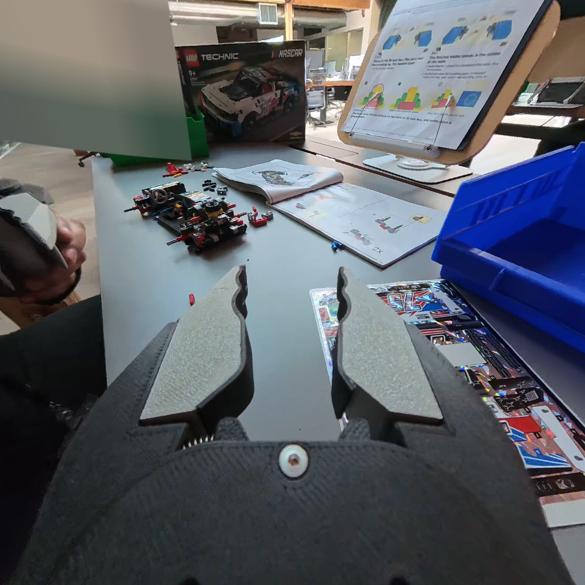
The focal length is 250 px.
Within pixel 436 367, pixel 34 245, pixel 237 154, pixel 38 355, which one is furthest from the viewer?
pixel 237 154

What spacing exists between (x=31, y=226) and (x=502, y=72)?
645 millimetres

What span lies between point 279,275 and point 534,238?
0.35 m

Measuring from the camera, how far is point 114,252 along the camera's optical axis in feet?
1.16

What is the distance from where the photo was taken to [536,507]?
4.7 cm

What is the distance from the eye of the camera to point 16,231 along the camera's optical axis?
0.692 feet

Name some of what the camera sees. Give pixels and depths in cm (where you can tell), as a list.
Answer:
- counter (285, 253): 33.6 cm
- toy car chassis (189, 218)

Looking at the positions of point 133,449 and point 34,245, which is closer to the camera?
point 133,449

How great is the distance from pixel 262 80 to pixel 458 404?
1.04 metres

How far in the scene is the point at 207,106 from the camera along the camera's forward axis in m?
0.85

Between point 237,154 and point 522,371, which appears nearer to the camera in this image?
point 522,371

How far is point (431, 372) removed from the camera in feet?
0.24

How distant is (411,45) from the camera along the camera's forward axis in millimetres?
491

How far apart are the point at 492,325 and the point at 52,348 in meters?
0.47

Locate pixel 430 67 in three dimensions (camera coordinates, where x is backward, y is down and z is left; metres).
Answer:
(-0.465, -0.425, -0.262)

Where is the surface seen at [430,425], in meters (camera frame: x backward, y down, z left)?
(-0.061, 0.033, -0.034)

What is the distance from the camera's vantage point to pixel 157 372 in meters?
0.07

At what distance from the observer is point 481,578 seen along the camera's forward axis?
0.121ft
